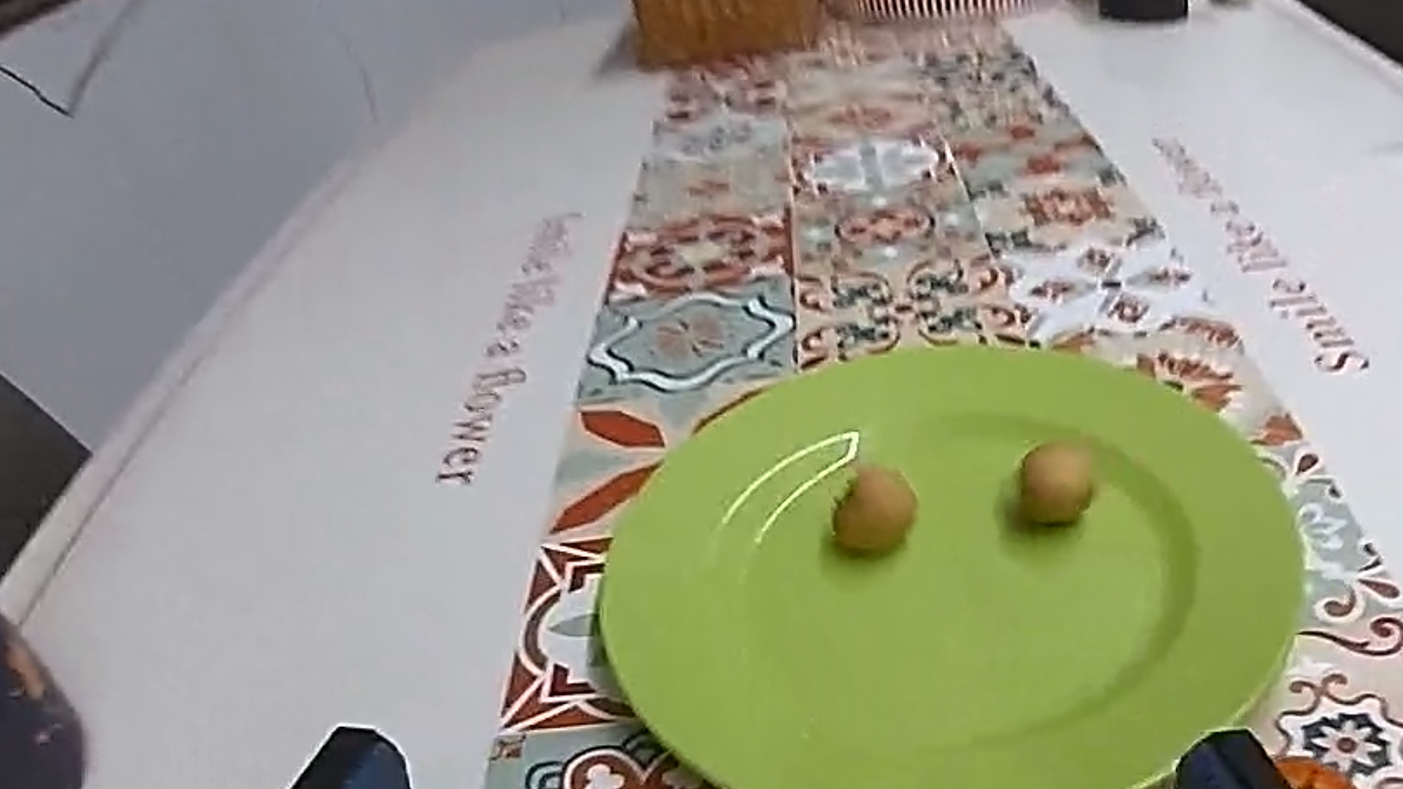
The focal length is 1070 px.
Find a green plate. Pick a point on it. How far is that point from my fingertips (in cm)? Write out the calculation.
Where the fingertips would meet: at (789, 732), depth ≈ 13.1 cm
Green plate: at (991, 680), depth ≈ 30.1 cm
Ahead = object depth − fingertip depth = 30.1 − 13.1 = 17.0 cm
Right of the fingertips ≈ 5.8 cm
Down from the fingertips ≈ 3.1 cm
Straight-line distance = √(ahead² + right² + down²) = √(17.0² + 5.8² + 3.1²) = 18.2 cm
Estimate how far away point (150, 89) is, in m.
1.215
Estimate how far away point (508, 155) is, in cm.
77.8
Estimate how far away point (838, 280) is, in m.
0.523
